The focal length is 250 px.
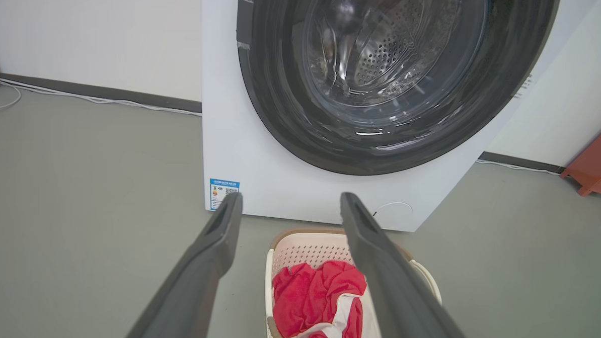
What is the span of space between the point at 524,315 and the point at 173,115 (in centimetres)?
134.7

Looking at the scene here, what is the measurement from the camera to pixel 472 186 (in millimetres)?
1063

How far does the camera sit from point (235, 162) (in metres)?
0.569

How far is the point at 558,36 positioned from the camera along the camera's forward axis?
40.9 cm

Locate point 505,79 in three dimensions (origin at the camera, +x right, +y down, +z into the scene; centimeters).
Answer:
(37.2, -16.2, 43.9)

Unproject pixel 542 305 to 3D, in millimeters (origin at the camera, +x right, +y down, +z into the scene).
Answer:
(686, 387, 680)

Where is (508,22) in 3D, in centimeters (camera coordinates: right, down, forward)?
(33.9, -23.9, 38.6)

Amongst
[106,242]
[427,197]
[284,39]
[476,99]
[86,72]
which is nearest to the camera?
[284,39]

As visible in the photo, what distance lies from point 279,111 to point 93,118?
879 millimetres

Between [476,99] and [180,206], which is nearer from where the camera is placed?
[476,99]

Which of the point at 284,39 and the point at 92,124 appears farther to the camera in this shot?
the point at 92,124

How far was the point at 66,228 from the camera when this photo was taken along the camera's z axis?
572 mm

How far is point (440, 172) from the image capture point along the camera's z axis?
612mm

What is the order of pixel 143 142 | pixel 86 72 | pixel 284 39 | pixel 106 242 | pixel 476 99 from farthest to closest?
pixel 86 72
pixel 143 142
pixel 106 242
pixel 476 99
pixel 284 39

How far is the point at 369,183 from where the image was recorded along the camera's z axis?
0.626 meters

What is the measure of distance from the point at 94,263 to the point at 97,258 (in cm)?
1.2

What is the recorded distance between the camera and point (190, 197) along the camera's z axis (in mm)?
720

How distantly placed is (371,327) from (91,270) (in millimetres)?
615

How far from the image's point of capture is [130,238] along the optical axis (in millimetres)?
590

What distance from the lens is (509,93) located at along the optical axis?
451mm

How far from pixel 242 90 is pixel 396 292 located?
446 mm

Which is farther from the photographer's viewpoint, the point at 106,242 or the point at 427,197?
the point at 427,197

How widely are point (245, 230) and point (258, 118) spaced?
1.089ft
